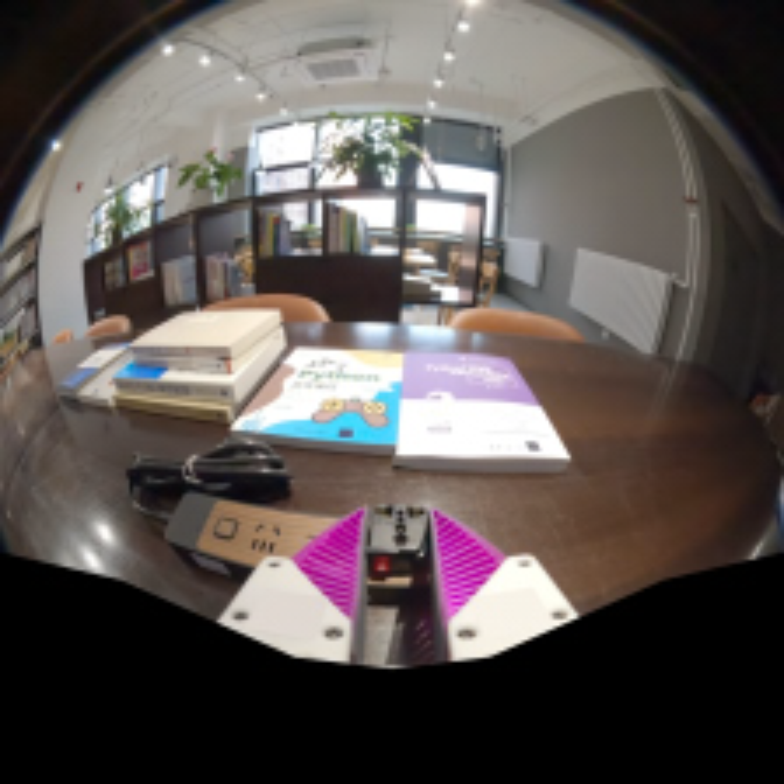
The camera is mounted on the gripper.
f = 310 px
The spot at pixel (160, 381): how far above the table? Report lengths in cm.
4.9 cm
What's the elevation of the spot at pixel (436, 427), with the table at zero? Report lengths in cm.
1.6 cm
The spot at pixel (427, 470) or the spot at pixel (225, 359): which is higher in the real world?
the spot at pixel (225, 359)
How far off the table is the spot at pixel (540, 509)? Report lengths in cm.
0.0 cm
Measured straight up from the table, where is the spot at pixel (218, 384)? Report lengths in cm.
4.8 cm
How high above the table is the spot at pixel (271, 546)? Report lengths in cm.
3.1 cm
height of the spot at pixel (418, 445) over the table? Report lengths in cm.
1.7 cm
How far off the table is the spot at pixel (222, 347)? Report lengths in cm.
8.7 cm
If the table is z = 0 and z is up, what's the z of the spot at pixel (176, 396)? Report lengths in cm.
2.7 cm
